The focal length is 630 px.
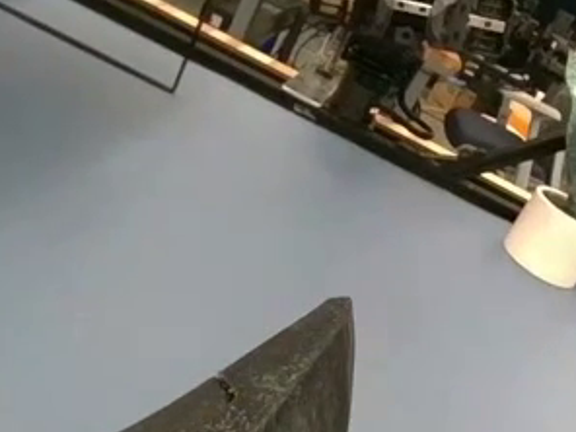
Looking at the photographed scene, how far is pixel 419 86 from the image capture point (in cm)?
70.7

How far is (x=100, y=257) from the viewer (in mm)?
385

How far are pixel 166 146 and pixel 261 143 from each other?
0.11 m

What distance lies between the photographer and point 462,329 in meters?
0.47

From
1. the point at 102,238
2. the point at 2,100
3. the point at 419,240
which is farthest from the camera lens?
the point at 419,240

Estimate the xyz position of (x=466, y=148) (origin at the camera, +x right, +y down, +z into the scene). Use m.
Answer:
(0.206, -0.078, 0.709)

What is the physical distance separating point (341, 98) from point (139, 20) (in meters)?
0.23

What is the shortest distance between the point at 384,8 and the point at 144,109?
0.23m

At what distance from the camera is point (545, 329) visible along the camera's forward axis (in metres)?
0.52

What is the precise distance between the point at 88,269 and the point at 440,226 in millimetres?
357

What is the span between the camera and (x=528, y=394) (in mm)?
429

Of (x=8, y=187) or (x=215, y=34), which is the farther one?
(x=215, y=34)

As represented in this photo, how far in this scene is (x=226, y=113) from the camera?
63.9cm

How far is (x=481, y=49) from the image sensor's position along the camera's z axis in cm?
55.6

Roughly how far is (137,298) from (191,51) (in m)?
0.43

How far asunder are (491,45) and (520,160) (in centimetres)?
17.9

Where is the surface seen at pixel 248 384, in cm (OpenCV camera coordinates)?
(-0.4, 1.9, 7.4)

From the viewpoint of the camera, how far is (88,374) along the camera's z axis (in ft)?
1.02

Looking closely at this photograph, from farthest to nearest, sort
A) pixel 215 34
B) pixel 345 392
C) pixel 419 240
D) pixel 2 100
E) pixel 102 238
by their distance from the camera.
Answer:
pixel 215 34
pixel 419 240
pixel 2 100
pixel 102 238
pixel 345 392

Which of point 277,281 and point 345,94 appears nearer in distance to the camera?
point 277,281

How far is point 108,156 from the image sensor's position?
48.2cm

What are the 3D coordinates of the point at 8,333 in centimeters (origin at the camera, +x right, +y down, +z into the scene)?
(-12.3, 5.3, 31.6)

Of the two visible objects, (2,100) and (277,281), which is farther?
(2,100)
